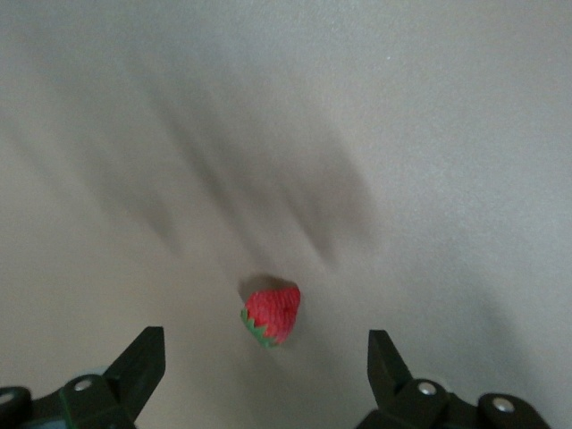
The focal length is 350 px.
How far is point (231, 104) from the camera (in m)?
0.185
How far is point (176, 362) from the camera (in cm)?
24.0
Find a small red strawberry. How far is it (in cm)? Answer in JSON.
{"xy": [271, 308], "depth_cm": 19.4}
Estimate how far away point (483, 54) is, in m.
0.162
